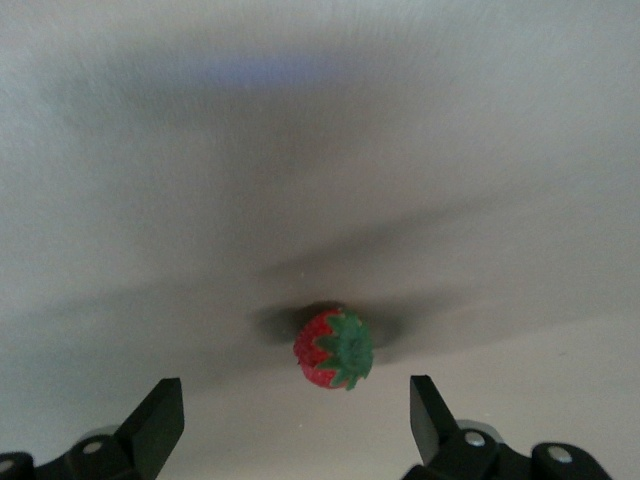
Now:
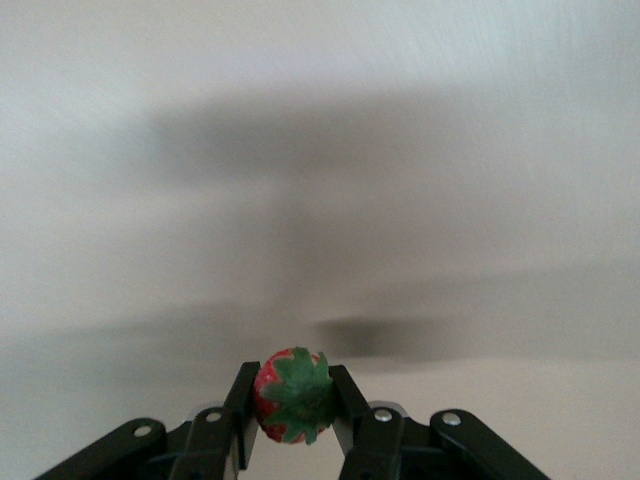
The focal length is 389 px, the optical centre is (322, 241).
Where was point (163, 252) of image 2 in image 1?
[44, 158]
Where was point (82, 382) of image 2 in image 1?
[0, 341]
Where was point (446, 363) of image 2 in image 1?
[415, 247]
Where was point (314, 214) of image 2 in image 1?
[221, 71]
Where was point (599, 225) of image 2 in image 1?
[586, 30]
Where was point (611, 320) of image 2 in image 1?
[602, 162]
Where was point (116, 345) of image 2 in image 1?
[25, 289]
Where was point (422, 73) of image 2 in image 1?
out of view
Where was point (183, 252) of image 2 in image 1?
[69, 153]
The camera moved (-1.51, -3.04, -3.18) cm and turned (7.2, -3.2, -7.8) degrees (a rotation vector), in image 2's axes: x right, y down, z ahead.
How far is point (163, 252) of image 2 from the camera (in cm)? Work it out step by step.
Same point in image 1: (44, 158)
Lens distortion: small
Without the rotation = (44, 158) rotated by (-7.2, 3.2, 7.8) degrees = (91, 177)
Parallax in y = 177 - 252 = -75 px
Pixels from centre = 177 - 241 = -64 px
Depth = (focal length * move down - pixels from centre * move ahead) / parallax = (389 * (-3.04) - (-64) * (-3.18)) / (-75) = (-1182.56 - 203.52) / (-75) = -1386.08 / (-75) = 18.5 cm
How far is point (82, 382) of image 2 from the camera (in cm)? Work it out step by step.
Same point in image 1: (0, 341)
Lens distortion: small
Without the rotation = (0, 341) rotated by (-7.2, 3.2, 7.8) degrees = (12, 346)
Parallax in x = 12 - 82 = -70 px
Pixels from centre = 12 - 322 = -310 px
Depth = (focal length * move right - pixels from centre * move ahead) / parallax = (389 * (-1.51) - (-310) * (-3.18)) / (-70) = (-587.39 - 985.8) / (-70) = -1573.19 / (-70) = 22.5 cm
